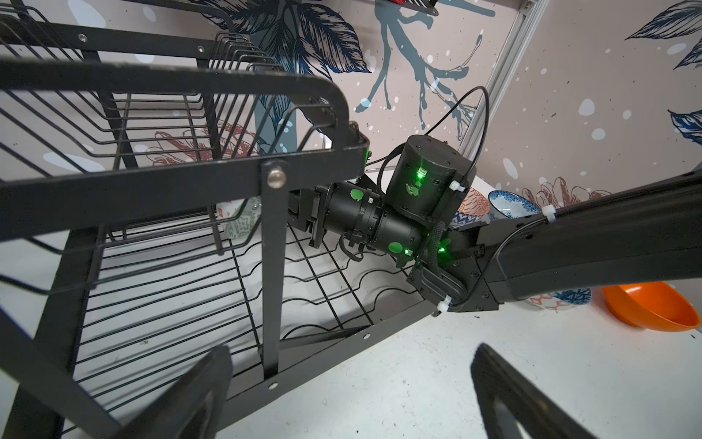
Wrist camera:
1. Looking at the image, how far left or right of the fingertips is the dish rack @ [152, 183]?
Left: 6.4 centimeters
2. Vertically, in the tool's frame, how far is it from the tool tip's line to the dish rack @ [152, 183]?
Up: 6.0 centimeters
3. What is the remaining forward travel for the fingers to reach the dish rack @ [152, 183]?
1.6 centimeters
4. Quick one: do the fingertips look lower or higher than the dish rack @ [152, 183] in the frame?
Lower
